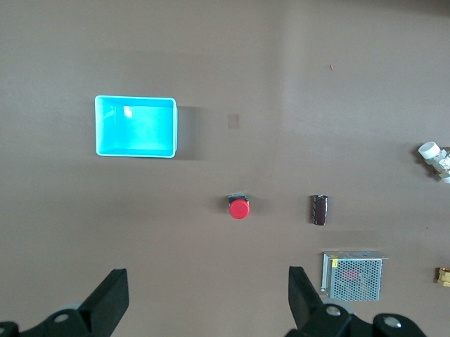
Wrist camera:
Q1. How far is the red button at <240, 207> in front of your fingers, counting only the direction they point?
(1) 1.197 meters
(2) 0.648 meters
(3) 0.351 meters
(4) 2.212 meters
A1. (3)

Q2. side-to-side offset of the red button at <240, 207> from fingertips
(1) left by 0.034 meters
(2) right by 0.034 meters
A2. (2)

